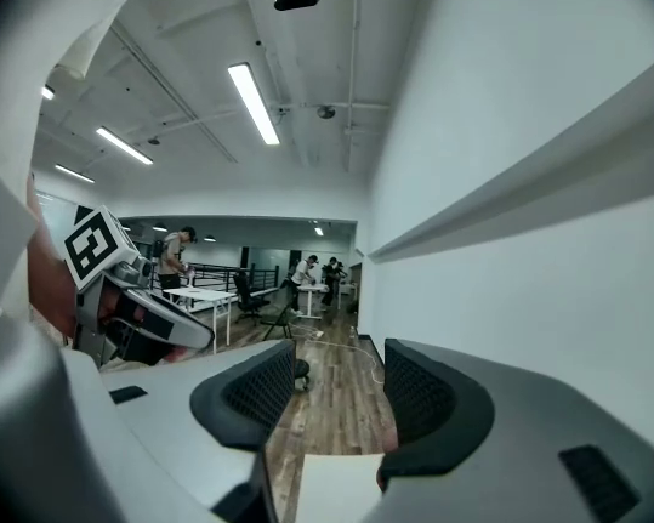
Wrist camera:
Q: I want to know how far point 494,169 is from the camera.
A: 41 cm.
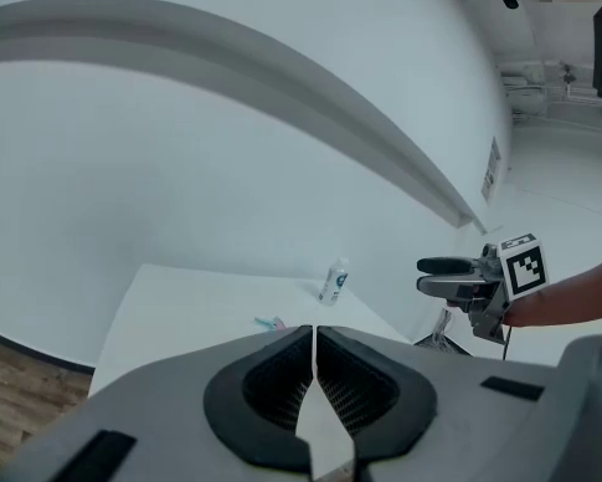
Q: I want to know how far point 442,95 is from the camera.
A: 65 cm.
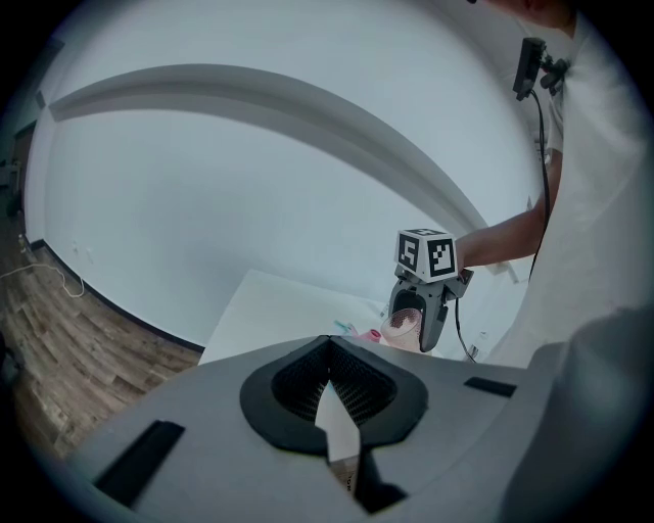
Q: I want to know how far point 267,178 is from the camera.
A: 56 cm.
